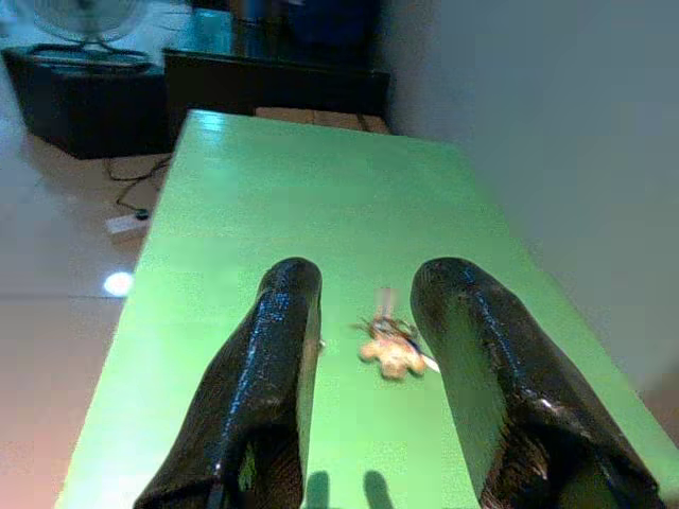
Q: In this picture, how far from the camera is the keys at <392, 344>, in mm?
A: 348 millimeters
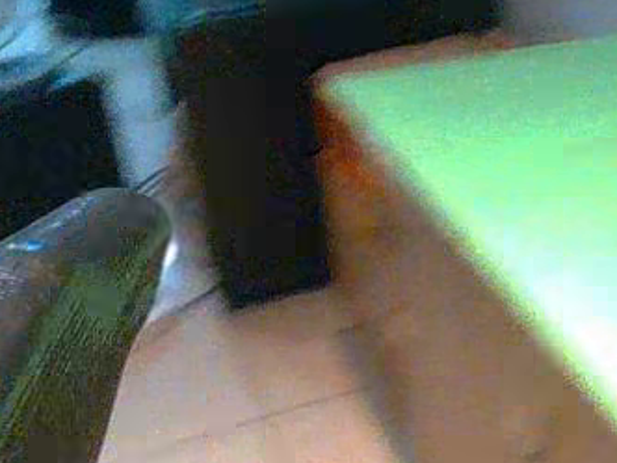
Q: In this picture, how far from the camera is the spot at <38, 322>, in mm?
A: 71 millimeters
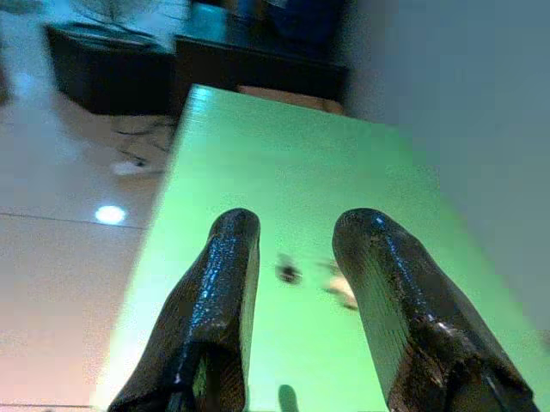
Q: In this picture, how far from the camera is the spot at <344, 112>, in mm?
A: 1009 millimeters
